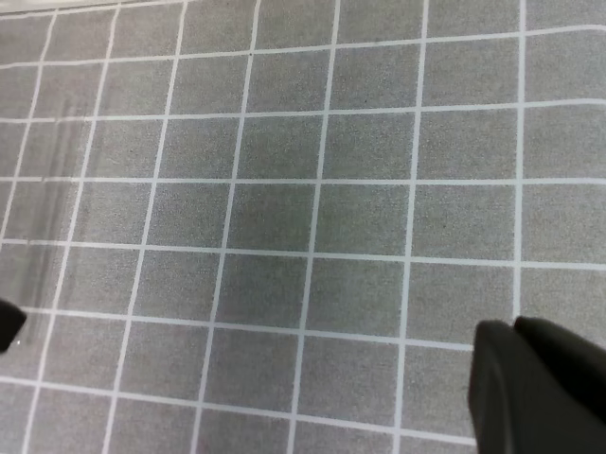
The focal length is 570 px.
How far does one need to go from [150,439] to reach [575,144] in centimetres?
24.6

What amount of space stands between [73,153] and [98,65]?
2.32 inches

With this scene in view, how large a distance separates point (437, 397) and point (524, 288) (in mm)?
61

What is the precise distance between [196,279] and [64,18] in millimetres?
206

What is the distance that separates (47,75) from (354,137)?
0.681 feet

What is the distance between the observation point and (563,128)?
269 mm

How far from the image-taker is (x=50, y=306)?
324 mm

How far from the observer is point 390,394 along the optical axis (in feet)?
0.855

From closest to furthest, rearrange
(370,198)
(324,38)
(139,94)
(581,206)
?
(581,206)
(370,198)
(324,38)
(139,94)

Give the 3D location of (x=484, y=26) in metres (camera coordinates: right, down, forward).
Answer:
(0.097, -0.110, 0.293)

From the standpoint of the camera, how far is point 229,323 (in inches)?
11.48

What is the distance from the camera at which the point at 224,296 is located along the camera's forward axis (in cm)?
29.6

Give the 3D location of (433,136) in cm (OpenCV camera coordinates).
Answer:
(7.0, -5.3, 28.6)

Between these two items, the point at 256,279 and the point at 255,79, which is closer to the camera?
the point at 256,279

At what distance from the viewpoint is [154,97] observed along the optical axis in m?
0.341

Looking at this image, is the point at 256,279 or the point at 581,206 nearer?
the point at 581,206

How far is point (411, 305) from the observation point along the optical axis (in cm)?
26.8

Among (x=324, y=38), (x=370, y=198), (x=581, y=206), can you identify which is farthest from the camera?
(x=324, y=38)

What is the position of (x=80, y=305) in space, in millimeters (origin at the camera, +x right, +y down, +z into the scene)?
(-116, 34, 319)

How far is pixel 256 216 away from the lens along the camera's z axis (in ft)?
0.994

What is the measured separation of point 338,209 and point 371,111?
5.5 cm

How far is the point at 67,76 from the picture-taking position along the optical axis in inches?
14.36

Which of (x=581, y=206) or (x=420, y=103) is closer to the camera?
(x=581, y=206)
